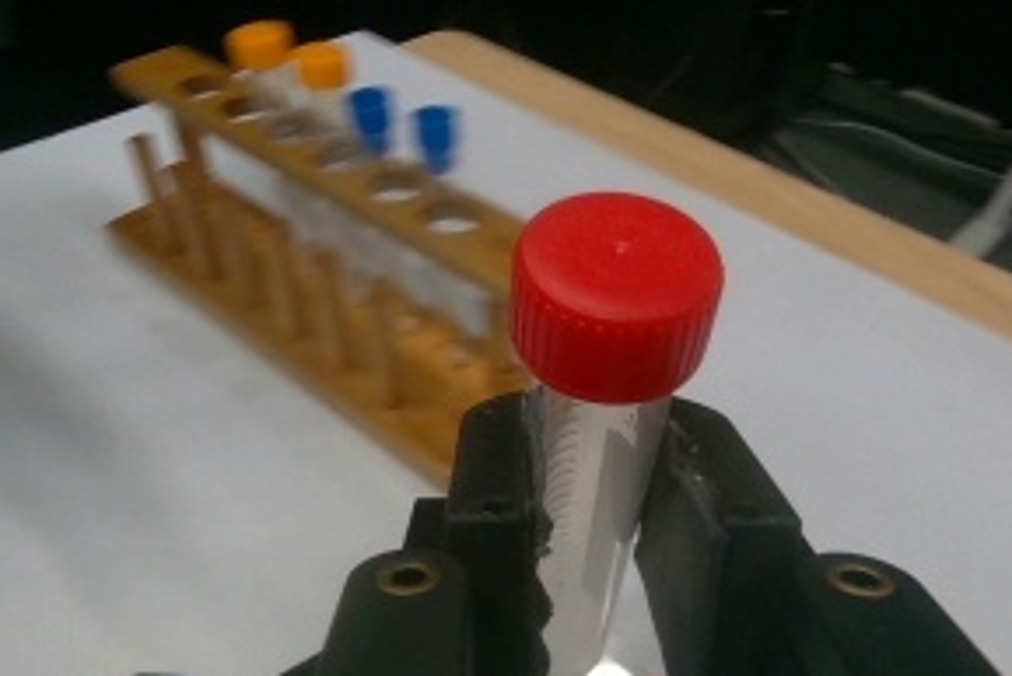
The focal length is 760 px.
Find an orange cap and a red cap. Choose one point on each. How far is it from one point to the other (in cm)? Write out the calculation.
Orange cap: pixel (260, 43), depth ≈ 28.3 cm
Red cap: pixel (614, 278), depth ≈ 6.1 cm
Offset in the image plane ≈ 16.5 cm
Depth offset = 28.3 - 6.1 = 22.2 cm
Distance = √(offset in the image plane² + depth offset²) = √(16.5² + 22.2²) = 27.7 cm
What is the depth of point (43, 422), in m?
0.31
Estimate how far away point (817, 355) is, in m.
0.37
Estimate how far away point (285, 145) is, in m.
0.31
